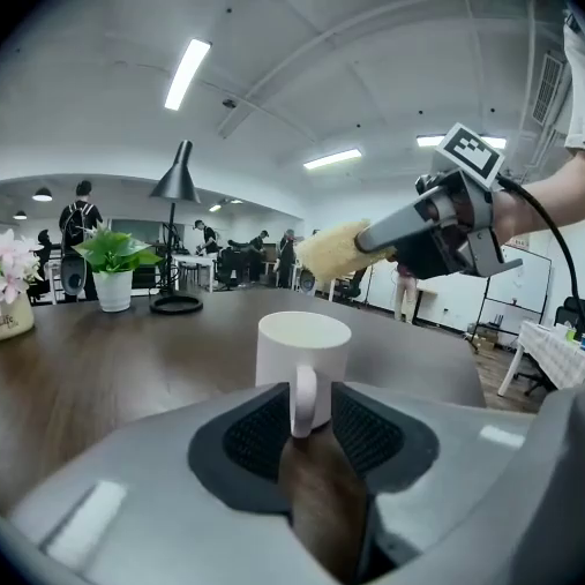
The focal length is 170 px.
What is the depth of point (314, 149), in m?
2.949
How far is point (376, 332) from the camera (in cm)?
42.3
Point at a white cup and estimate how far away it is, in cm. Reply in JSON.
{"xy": [301, 347], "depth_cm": 12.5}
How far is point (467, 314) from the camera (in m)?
2.563
